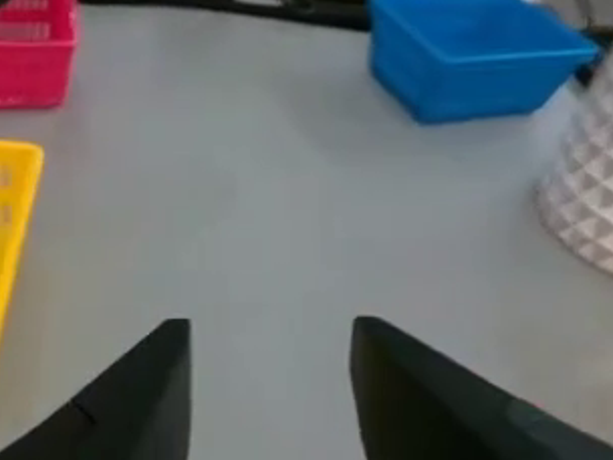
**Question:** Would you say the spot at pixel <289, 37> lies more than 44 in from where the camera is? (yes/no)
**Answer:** No.

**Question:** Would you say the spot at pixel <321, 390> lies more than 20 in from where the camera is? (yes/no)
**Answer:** No.

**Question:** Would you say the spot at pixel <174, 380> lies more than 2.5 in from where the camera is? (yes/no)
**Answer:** Yes.

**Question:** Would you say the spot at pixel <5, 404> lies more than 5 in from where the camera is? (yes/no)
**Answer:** Yes.

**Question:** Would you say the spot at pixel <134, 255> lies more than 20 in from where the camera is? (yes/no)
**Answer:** No.

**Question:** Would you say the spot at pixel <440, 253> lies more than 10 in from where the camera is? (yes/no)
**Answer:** Yes.

